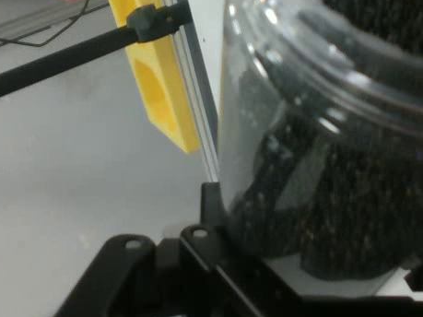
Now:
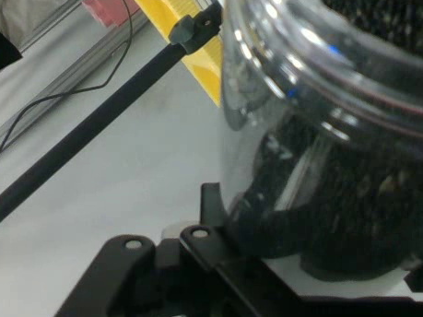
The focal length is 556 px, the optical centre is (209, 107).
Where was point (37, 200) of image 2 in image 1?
out of view
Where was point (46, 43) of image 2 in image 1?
out of view
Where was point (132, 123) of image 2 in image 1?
[51, 99]
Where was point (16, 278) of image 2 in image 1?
out of view
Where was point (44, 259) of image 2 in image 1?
out of view
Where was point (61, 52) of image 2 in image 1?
[0, 6]
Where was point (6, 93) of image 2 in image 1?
out of view
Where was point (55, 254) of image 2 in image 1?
out of view
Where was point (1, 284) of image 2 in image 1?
out of view
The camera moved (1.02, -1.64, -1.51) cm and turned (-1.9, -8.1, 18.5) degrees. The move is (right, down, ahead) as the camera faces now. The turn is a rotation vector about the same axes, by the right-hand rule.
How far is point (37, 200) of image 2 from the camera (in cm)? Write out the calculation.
In image 1: out of view, so can't triangulate
Depth ≈ 140.3 cm
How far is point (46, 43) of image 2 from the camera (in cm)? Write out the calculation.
In image 1: out of view, so can't triangulate
Depth ≈ 241.1 cm
